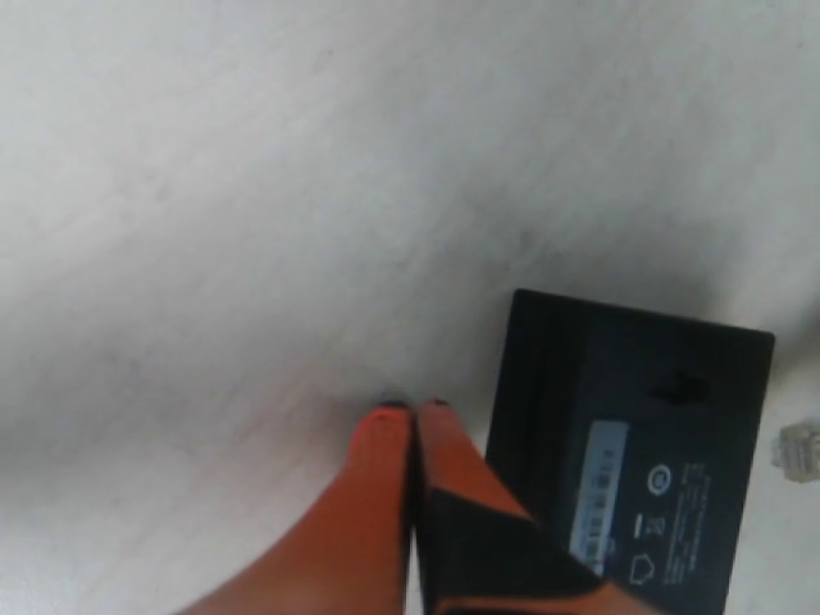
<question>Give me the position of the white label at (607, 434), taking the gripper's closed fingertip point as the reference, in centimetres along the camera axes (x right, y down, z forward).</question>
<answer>(3.5, -0.3, -0.4)</answer>
